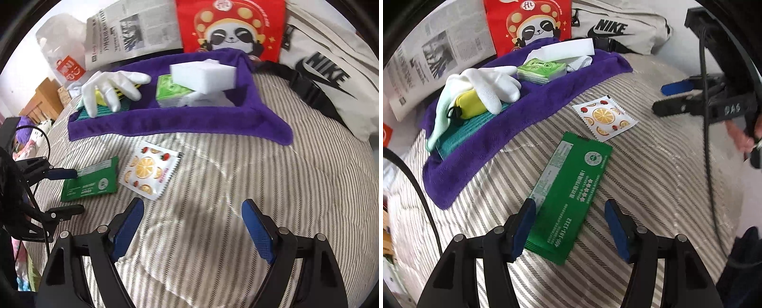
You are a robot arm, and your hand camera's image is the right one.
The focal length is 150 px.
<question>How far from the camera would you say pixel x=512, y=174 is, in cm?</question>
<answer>about 14.0 centimeters</answer>
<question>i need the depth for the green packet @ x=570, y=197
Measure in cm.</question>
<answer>about 12.6 centimeters</answer>
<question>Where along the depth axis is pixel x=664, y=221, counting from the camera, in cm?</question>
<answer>about 11.1 centimeters</answer>
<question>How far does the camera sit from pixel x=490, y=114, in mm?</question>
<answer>about 147 millimeters</answer>
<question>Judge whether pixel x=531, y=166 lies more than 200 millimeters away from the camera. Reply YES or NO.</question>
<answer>NO</answer>
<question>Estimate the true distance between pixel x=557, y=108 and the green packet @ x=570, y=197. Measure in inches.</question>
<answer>about 4.5 inches</answer>
